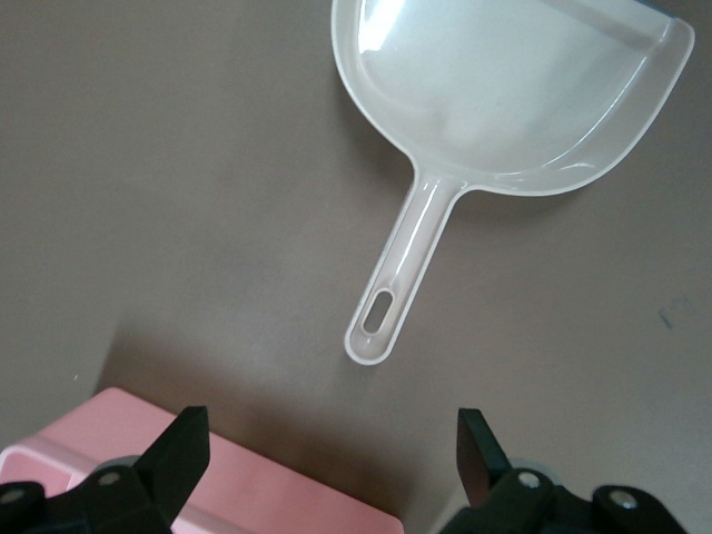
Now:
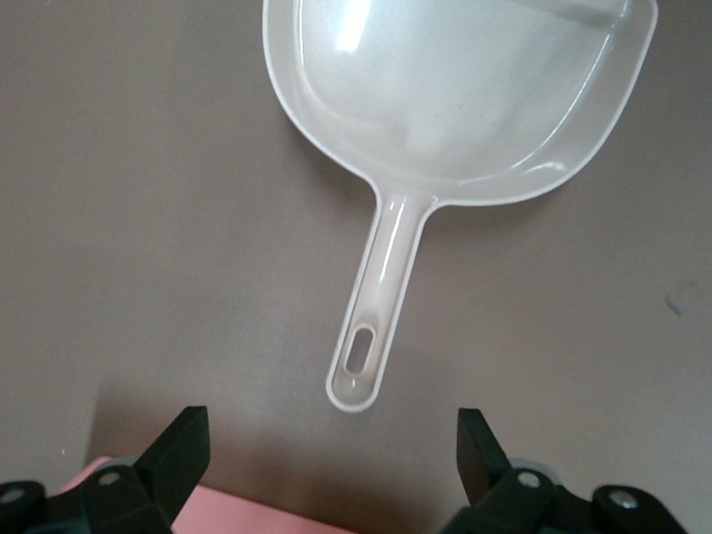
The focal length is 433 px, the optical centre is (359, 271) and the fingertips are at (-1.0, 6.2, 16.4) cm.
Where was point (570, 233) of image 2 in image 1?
[582, 235]
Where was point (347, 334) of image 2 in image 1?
[370, 295]
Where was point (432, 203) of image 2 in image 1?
[462, 186]
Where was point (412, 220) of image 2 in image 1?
[442, 201]
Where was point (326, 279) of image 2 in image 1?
[350, 248]
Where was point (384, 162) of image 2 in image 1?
[422, 145]
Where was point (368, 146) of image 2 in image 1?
[409, 128]
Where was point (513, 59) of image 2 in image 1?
[554, 67]
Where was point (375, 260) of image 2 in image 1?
[404, 232]
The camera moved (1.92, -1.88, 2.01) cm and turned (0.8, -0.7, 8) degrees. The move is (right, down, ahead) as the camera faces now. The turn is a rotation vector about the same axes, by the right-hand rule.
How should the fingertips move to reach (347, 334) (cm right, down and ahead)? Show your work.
In image 1: (370, 295)
Lens distortion: small
Corrected for the turn = (370, 295) rotated by (-0.8, 0.7, -8) degrees = (379, 299)
Parallax in y = 299 - 334 = -35 px
Pixels from centre = 299 - 271 = 28 px
Depth = (focal length * move down - pixels from centre * move ahead) / parallax = (433 * (-1.88) - 28 * 2.01) / (-35) = (-814.04 - 56.28) / (-35) = -870.32 / (-35) = 24.9 cm
Right of the camera = (x - centre x) * depth / focal length = (347 - 359) * 24.9 / 433 = -0.7 cm
Down from the camera = (y - centre y) * depth / focal length = (334 - 271) * 24.9 / 433 = 3.6 cm
From the fingertips = (right, down, depth) - fingertips = (-0.7, 3.6, 24.9) - (-1.0, 6.2, 16.4) = (0.3, -2.6, 8.5) cm
Would the fingertips close on that exact spot? no
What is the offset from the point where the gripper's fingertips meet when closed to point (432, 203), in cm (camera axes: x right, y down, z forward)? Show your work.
In image 1: (462, 186)
Lens distortion: small
Corrected for the turn = (462, 186) rotated by (-0.8, 0.7, -8) degrees = (455, 178)
Parallax in y = 178 - 203 = -25 px
Pixels from centre = 178 - 271 = -93 px
Depth = (focal length * move down - pixels from centre * move ahead) / parallax = (433 * (-1.88) - (-93) * 2.01) / (-25) = (-814.04 - (-186.93)) / (-25) = -627.11 / (-25) = 25.1 cm
Right of the camera = (x - centre x) * depth / focal length = (432 - 359) * 25.1 / 433 = 4.2 cm
Down from the camera = (y - centre y) * depth / focal length = (203 - 271) * 25.1 / 433 = -3.9 cm
From the fingertips = (right, down, depth) - fingertips = (4.2, -3.9, 25.1) - (-1.0, 6.2, 16.4) = (5.2, -10.1, 8.7) cm
Would the fingertips close on that exact spot? no
